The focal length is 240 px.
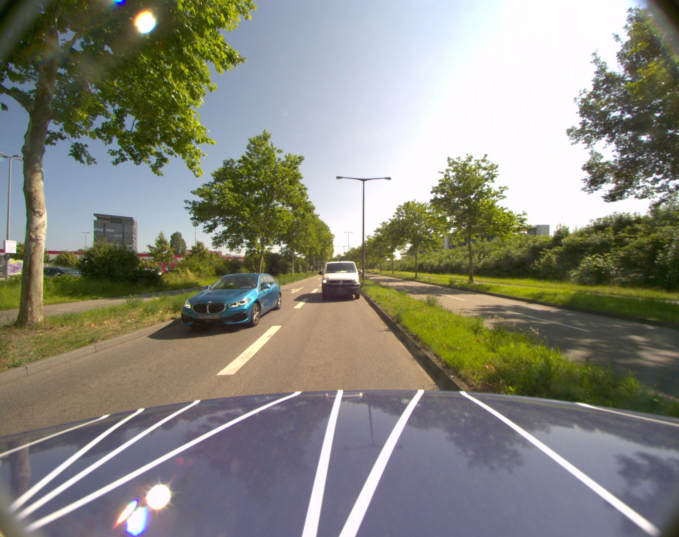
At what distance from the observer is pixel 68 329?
19.0 feet

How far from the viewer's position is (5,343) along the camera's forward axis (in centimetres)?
480

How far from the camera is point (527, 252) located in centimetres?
2987

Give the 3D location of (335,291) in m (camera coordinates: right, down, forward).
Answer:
(-0.26, 0.95, 10.96)

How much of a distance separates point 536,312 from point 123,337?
13.5 meters

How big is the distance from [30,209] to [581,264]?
104ft

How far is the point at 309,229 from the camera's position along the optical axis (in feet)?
110

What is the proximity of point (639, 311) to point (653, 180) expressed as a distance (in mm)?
11981

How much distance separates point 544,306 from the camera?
10.9 metres

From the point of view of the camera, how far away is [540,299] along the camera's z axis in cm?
1156

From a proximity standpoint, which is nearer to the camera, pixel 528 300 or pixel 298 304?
pixel 298 304

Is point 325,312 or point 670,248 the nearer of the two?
point 325,312

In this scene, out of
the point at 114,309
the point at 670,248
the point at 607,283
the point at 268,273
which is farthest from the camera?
the point at 268,273

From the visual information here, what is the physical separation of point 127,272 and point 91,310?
718cm

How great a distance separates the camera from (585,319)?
8.35m

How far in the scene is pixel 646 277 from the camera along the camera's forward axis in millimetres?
18092

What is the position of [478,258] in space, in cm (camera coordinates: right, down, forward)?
(2435, -227, 4204)

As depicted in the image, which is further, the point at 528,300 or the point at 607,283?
the point at 607,283

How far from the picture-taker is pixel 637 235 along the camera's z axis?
2149 centimetres

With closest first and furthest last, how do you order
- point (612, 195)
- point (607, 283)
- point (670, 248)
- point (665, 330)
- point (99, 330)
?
point (99, 330), point (665, 330), point (612, 195), point (670, 248), point (607, 283)

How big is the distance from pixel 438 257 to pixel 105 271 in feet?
185

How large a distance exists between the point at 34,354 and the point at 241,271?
31373mm

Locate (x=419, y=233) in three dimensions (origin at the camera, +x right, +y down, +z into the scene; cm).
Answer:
(1154, -552, 3486)
